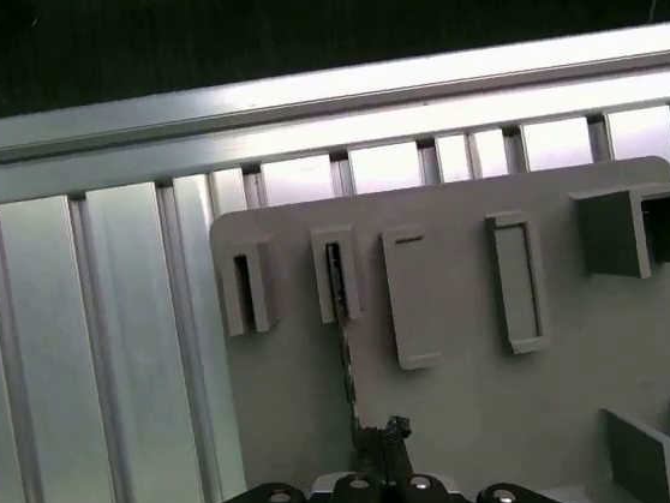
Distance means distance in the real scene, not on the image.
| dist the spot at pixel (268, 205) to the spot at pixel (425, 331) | 87 millimeters. |
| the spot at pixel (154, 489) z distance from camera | 216 millimeters. |
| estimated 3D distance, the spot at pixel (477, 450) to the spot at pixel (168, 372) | 141 millimeters. |
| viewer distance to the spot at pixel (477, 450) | 209 millimeters. |
